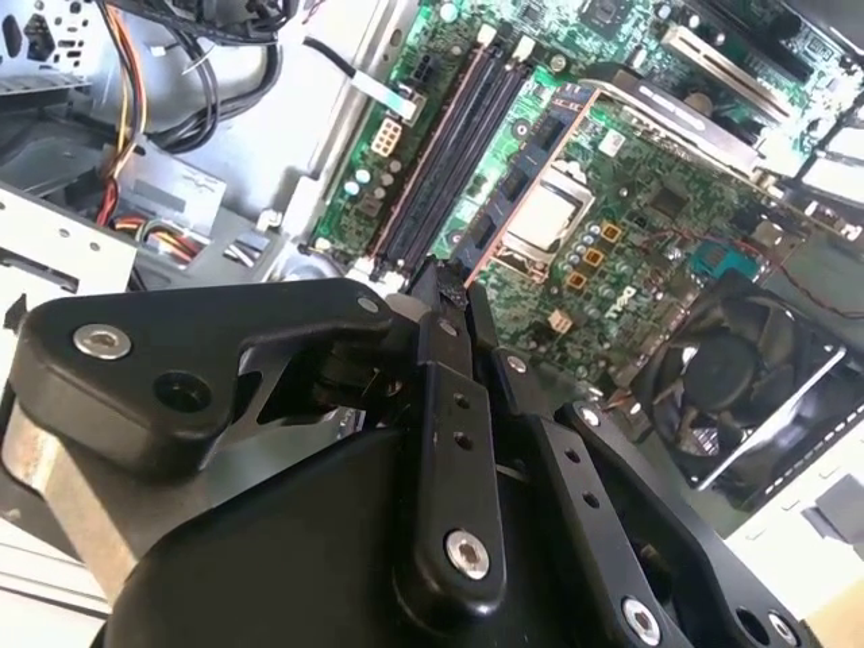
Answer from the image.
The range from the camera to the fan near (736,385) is 26.2 centimeters.
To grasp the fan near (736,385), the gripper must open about 9.2 centimeters.
